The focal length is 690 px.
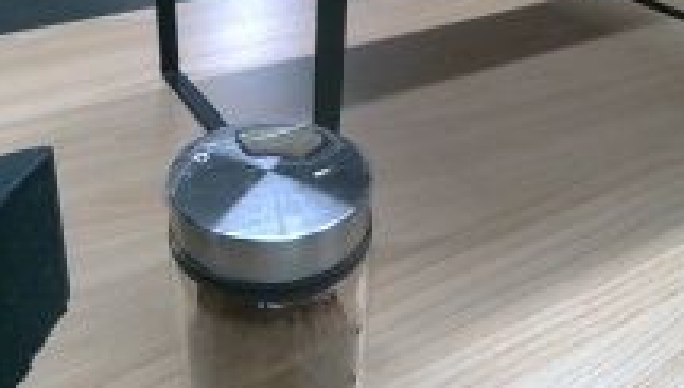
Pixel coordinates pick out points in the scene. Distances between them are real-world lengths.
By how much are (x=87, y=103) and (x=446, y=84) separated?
0.303 metres

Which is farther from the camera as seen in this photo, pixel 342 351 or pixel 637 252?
pixel 637 252

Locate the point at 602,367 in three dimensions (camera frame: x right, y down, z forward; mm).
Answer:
(128, 85, 356)

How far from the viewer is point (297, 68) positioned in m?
0.615

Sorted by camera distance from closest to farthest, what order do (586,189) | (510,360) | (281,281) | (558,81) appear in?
(281,281) → (510,360) → (586,189) → (558,81)

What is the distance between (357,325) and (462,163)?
24.9cm

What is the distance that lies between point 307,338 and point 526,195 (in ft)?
0.855

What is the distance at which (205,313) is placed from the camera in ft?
0.817

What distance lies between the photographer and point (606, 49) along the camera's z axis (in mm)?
665

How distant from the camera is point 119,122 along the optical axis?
20.68 inches

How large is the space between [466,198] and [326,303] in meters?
0.235

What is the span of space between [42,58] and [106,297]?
1.084 feet

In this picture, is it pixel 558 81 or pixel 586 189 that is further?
pixel 558 81

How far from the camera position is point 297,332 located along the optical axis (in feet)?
0.822

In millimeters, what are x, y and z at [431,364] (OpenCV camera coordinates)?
(43, 83, 351)

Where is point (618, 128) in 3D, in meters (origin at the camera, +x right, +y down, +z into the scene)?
(0.215, -0.052, 0.547)

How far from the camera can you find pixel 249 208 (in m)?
0.238

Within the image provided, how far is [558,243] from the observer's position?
431 mm

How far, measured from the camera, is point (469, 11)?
29.06 inches

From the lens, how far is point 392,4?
750 mm

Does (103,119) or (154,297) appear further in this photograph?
(103,119)

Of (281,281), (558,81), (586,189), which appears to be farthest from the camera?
(558,81)

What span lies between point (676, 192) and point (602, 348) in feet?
0.549
